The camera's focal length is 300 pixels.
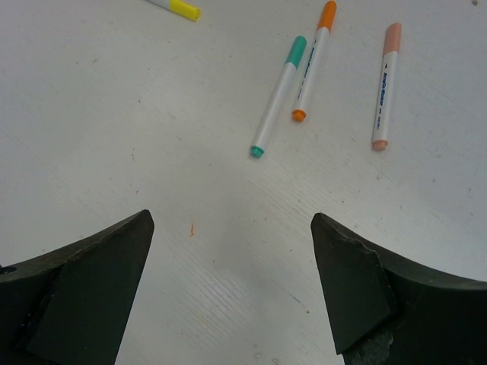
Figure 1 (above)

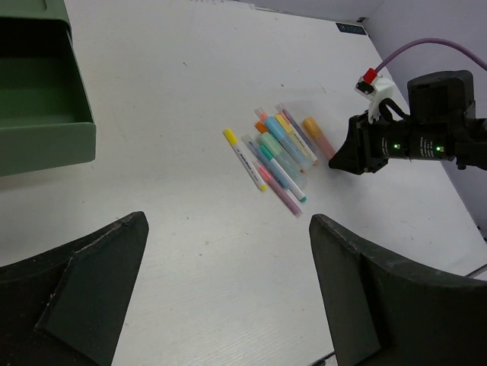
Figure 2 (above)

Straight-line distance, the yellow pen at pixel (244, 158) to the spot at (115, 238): 400 millimetres.
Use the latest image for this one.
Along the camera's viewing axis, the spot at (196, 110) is 514 millimetres out.
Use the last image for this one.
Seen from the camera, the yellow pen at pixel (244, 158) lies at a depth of 505 millimetres.
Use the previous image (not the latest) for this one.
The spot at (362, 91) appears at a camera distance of 276 millimetres.
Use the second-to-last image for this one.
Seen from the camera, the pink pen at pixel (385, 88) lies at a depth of 265 millimetres.
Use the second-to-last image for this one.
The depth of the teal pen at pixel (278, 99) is 274 millimetres.
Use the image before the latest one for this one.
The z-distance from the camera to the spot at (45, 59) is 306 millimetres.
